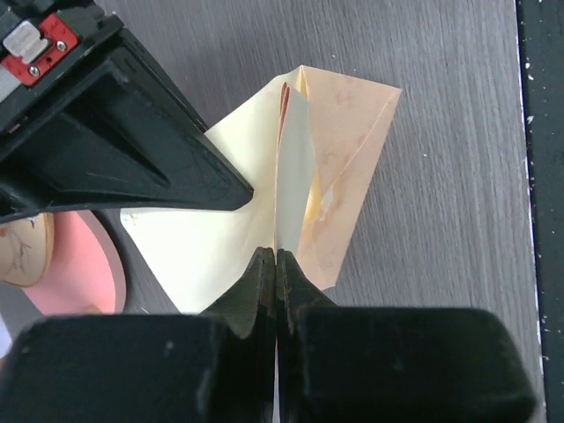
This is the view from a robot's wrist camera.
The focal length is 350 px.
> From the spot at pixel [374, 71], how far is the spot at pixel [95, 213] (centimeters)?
32.0 centimeters
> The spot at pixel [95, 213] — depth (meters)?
0.379 meters
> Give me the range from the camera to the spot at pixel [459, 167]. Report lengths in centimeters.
22.8 centimeters
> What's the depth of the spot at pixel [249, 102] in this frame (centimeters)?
14.0 centimeters
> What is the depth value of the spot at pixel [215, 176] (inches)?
5.6 inches
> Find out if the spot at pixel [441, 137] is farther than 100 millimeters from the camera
Yes
